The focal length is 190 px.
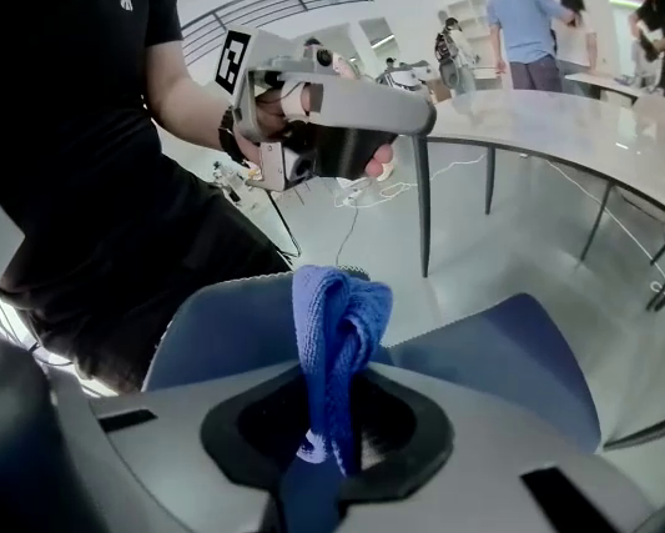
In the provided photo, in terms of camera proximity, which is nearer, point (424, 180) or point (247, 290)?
point (247, 290)

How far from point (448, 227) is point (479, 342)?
1005mm

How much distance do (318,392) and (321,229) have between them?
6.117ft

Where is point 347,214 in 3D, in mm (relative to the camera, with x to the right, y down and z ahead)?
(147, -518, 1814)

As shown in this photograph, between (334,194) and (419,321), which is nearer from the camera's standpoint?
(419,321)

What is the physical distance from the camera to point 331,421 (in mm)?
72

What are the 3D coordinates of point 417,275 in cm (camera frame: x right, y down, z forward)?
(48.7, 4.9, 102.3)

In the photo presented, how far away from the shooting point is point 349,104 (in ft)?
0.314

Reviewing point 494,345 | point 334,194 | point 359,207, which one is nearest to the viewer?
point 494,345

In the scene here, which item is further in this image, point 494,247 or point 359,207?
point 359,207

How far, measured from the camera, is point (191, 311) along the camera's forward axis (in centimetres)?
14.8

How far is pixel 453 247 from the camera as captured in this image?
1.004 metres

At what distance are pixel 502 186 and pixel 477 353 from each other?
147.0 cm

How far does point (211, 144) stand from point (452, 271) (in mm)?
1104

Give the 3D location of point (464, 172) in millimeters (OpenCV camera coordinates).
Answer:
(1165, -834, 1361)

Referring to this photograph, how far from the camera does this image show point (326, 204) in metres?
2.188

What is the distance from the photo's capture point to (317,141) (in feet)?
0.540

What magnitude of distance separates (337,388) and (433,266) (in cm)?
109.3

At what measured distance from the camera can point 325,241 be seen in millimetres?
1715

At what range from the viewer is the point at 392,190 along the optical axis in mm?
1707

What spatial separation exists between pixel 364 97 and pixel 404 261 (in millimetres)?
1128

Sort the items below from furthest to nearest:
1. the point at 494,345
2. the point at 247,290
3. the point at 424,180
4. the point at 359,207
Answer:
the point at 359,207 > the point at 424,180 > the point at 494,345 > the point at 247,290

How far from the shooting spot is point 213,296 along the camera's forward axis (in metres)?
0.169
